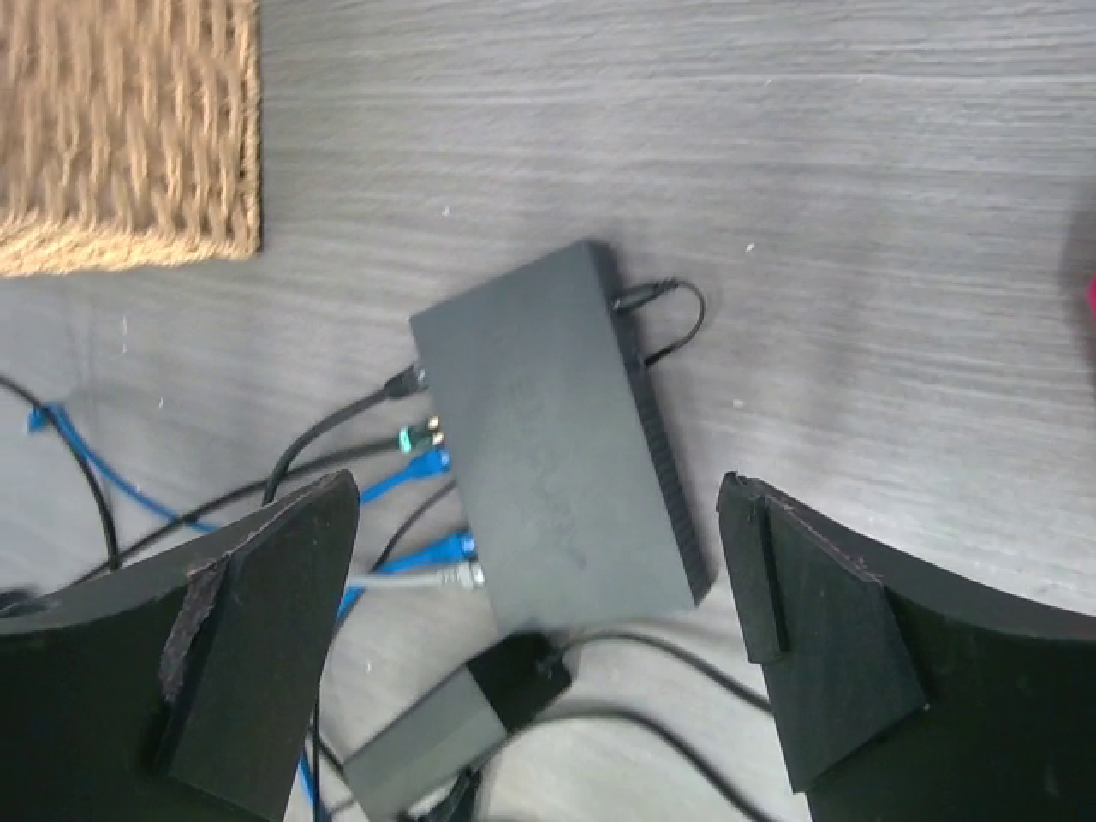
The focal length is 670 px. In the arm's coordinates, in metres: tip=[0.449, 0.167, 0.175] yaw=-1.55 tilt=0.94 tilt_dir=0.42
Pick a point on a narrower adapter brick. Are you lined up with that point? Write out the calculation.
Narrower adapter brick: at (437, 728)
Going straight down, the gripper lands at: (716, 442)
Gap right in the picture ≈ -0.110 m
Gap up in the picture ≈ -0.129 m
Picture right, in the arm's axes = (cos(yaw), sin(yaw)) = (cos(-1.55), sin(-1.55)) = (0.021, -1.000)
Picture up, in the arm's axes = (-sin(yaw), cos(yaw)) = (1.000, 0.021)
Move = gap right * picture right + gap up * picture up = -0.110 * (0.021, -1.000) + (-0.129) * (1.000, 0.021) = (-0.131, 0.107) m
Target = tip + move = (0.449, 0.167) + (-0.131, 0.107) = (0.318, 0.274) m
Length of the move = sqrt((-0.131)^2 + 0.107^2) = 0.169 m
Lined up (within 0.02 m)? 0.169 >= 0.02, so no
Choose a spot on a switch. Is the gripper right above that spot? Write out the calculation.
Switch: at (548, 428)
Going straight down, the gripper lands at: (716, 442)
Gap right in the picture ≈ -0.068 m
Gap up in the picture ≈ 0.005 m
Picture right, in the arm's axes = (cos(yaw), sin(yaw)) = (cos(-1.55), sin(-1.55)) = (0.021, -1.000)
Picture up, in the arm's axes = (-sin(yaw), cos(yaw)) = (1.000, 0.021)
Move = gap right * picture right + gap up * picture up = -0.068 * (0.021, -1.000) + 0.005 * (1.000, 0.021) = (0.004, 0.068) m
Target = tip + move = (0.449, 0.167) + (0.004, 0.068) = (0.453, 0.235) m
Length of the move = sqrt(0.004^2 + 0.068^2) = 0.068 m
Lined up (within 0.02 m)? 0.068 >= 0.02, so no
